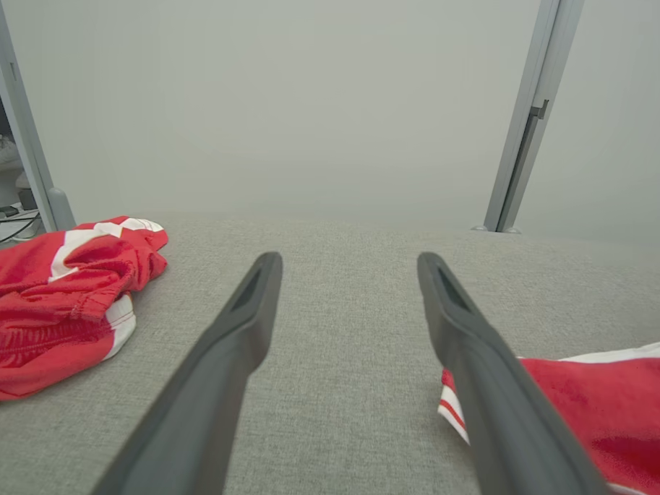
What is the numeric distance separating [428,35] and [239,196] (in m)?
0.478

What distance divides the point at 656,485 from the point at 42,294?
1.248 ft

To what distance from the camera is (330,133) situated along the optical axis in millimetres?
673

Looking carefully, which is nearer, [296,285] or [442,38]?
[296,285]

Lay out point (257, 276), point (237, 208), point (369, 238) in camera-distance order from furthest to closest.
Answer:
point (237, 208) → point (369, 238) → point (257, 276)

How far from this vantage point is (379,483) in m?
0.180

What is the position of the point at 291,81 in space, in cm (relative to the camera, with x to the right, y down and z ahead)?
(-6.8, -30.1, 63.7)

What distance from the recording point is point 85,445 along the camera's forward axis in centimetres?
20.0

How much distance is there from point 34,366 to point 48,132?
74.6 centimetres

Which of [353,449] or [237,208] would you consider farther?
[237,208]

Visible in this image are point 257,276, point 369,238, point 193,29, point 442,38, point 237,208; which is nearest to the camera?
point 257,276

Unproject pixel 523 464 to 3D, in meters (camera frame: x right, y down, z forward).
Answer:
(0.029, 0.033, 0.051)

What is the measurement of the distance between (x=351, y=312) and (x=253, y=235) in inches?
6.88

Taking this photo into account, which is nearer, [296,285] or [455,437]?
[455,437]

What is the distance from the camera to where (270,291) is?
9.2 cm

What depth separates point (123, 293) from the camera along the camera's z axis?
27.7cm

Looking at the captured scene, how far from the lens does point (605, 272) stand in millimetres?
347

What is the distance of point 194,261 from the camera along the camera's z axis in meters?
0.358

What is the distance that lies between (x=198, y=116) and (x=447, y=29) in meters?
0.480

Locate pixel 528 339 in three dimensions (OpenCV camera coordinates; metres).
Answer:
(0.151, 0.070, 0.259)

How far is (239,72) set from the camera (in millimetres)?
642

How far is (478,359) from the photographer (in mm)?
69

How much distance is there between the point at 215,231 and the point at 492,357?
39.3 cm
